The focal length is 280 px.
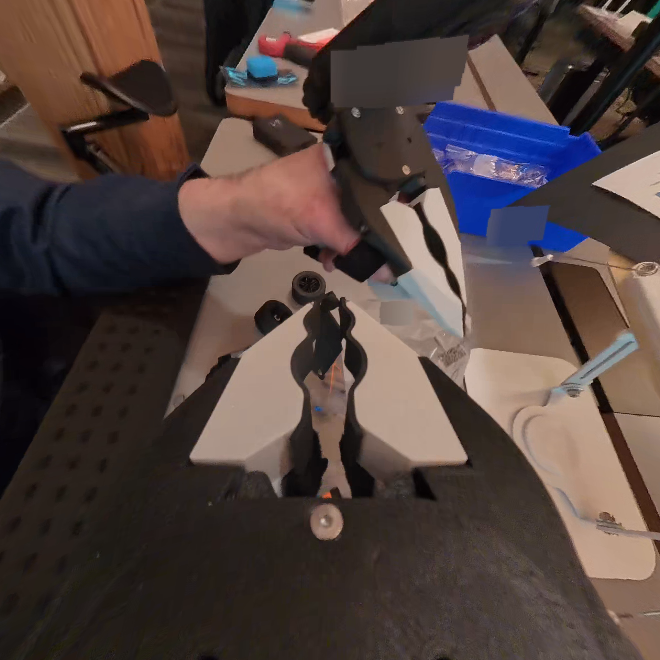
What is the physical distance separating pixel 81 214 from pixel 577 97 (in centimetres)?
354.3

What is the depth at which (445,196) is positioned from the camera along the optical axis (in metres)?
0.192

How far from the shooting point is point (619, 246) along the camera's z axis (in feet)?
0.781

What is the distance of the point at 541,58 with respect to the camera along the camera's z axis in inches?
118.13

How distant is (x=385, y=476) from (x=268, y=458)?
30mm

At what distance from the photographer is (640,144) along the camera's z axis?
0.308 metres

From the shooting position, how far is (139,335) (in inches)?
11.38

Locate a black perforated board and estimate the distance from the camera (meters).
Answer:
(89, 393), 0.257 meters

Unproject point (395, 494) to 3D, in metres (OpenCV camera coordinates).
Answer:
(0.013, 0.034, 0.056)

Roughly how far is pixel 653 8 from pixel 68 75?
10.634 feet

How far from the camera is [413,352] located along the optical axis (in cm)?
9.7

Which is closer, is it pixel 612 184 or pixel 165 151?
pixel 612 184

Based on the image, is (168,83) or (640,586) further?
(168,83)

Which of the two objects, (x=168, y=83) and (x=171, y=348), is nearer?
(x=171, y=348)

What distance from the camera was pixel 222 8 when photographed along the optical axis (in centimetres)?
84.5

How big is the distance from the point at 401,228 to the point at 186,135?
212.0 cm

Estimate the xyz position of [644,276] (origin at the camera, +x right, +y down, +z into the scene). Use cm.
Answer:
(23.1, -3.9, 20.4)

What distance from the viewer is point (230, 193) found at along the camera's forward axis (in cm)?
20.4
